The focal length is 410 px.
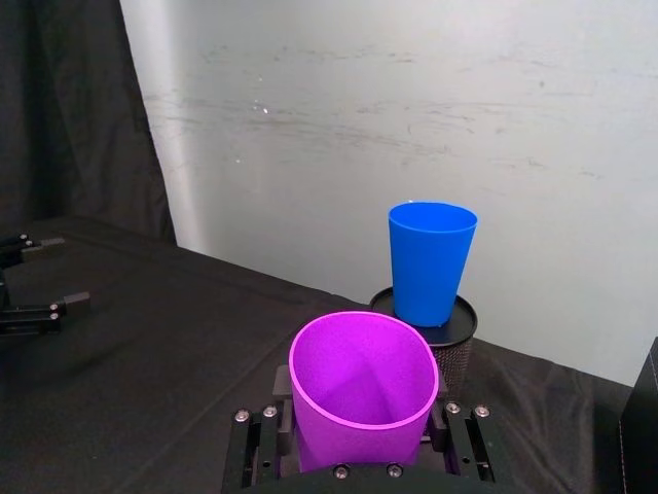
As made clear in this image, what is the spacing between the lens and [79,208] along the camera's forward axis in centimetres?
83.1

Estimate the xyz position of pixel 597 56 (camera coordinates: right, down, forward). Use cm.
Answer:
(35.2, -24.9, 52.2)

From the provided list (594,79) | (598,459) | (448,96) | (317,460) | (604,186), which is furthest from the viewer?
(448,96)

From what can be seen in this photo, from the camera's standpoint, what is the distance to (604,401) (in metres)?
0.36

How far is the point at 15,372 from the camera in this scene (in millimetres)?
398

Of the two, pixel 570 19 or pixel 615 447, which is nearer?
pixel 615 447

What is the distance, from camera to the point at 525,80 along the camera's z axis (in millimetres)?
572

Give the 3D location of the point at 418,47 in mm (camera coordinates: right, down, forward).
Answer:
(142, -312, 629)

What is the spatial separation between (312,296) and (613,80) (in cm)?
48.2

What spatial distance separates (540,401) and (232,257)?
2.650ft

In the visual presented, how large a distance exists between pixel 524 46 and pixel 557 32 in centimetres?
4.1

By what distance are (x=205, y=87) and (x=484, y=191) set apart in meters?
0.62

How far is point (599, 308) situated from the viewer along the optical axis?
0.63 meters

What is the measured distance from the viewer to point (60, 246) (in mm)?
378

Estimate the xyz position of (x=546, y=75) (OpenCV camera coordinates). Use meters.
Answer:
(0.304, -0.239, 0.558)

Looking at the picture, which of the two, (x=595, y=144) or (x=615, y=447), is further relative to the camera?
(x=595, y=144)

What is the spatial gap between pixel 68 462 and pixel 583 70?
27.97 inches

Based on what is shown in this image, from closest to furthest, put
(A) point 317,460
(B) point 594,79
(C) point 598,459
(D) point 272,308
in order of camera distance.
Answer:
(A) point 317,460, (C) point 598,459, (D) point 272,308, (B) point 594,79

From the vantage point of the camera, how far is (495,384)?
379mm

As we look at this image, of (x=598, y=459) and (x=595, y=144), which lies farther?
(x=595, y=144)

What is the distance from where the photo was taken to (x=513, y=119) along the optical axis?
599 mm

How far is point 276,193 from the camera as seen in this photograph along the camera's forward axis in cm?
88.1

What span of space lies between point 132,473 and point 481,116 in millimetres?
621
